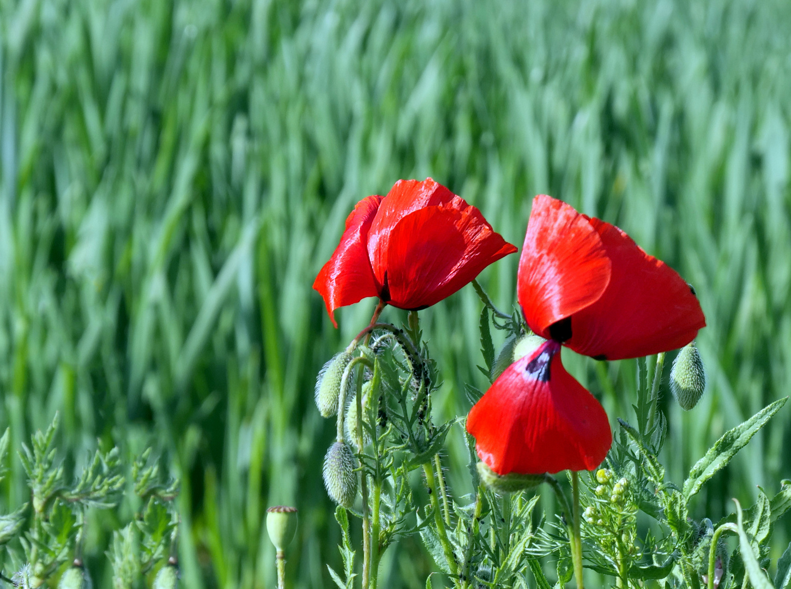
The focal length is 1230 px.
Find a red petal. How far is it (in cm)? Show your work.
Position in the image: (559, 264)
Edge pixels: (548, 336), (564, 203)
Size in pixels = √((564 - 548)² + (336 - 203)²) = 134 px
True size ≈ 3.2 cm
Distance from the camera = focal length · true size / size in pixels = 1230 · 3.2 / 134 = 29.4 cm
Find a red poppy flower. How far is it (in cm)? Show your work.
Position in the image: (587, 320)
Edge pixels: (519, 470), (623, 233)
Size in pixels = √((623 - 519)² + (470 - 233)²) = 259 px
True size ≈ 6.2 cm
Distance from the camera = focal length · true size / size in pixels = 1230 · 6.2 / 259 = 29.4 cm
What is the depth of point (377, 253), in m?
0.35
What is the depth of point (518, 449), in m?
0.28
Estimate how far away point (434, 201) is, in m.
0.34
